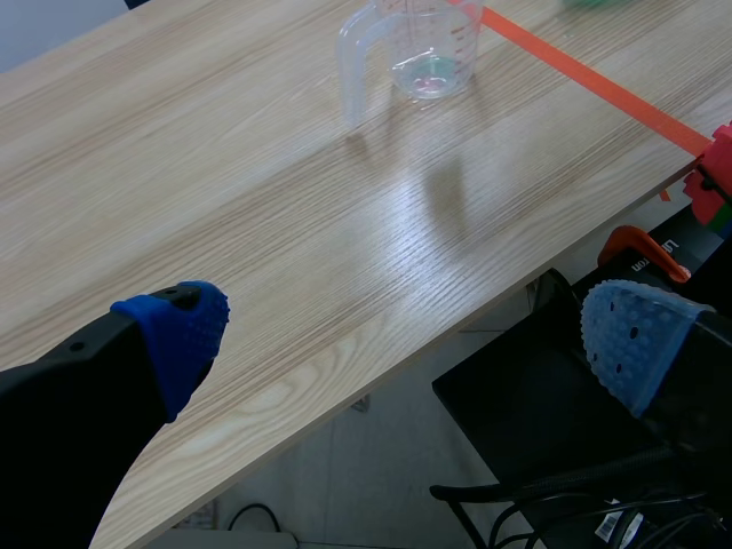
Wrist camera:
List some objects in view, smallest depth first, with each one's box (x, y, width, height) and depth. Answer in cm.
- clear plastic measuring cup: [337, 0, 145, 127], 34.3 cm
- green object: [412, 56, 43, 23], 36.3 cm
- red plastic part: [597, 225, 94, 59], 53.7 cm

